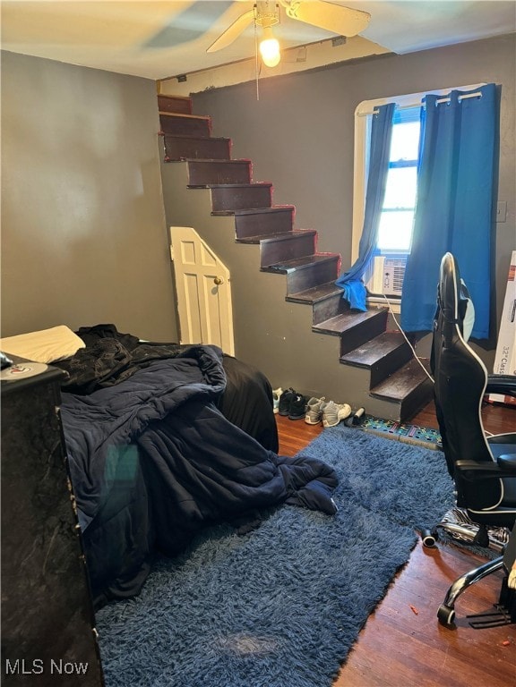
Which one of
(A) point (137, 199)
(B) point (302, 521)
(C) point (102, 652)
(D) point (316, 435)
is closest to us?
(C) point (102, 652)

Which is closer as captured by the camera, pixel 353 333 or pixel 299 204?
pixel 353 333

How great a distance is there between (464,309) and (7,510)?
1.50 metres

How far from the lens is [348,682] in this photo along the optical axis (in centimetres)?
145

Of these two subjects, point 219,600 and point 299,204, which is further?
point 299,204

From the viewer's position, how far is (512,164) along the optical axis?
2.94 m

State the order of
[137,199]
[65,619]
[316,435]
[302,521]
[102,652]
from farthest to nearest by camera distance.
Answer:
1. [137,199]
2. [316,435]
3. [302,521]
4. [102,652]
5. [65,619]

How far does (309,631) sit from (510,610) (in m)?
0.71

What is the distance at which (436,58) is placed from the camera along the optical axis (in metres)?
3.06

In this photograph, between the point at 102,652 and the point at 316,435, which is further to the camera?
the point at 316,435

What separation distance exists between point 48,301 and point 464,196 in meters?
2.91

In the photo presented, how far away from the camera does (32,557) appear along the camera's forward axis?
87 cm

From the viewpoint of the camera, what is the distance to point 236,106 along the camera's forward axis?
405 cm

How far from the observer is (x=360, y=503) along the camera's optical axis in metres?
2.25

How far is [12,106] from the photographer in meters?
2.90

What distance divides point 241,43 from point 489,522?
2.98 meters

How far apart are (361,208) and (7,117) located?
2.49 meters

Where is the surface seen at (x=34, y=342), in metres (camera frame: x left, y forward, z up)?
(1.34, 2.77, 0.01)

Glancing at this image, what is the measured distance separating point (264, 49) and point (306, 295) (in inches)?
64.3

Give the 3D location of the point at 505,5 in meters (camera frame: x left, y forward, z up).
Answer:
(-1.24, 2.31, 1.69)

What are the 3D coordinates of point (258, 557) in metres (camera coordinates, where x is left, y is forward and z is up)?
(0.00, 1.95, -0.90)

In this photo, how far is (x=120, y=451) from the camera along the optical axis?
5.97 feet

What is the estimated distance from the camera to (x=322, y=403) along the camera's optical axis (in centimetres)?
320
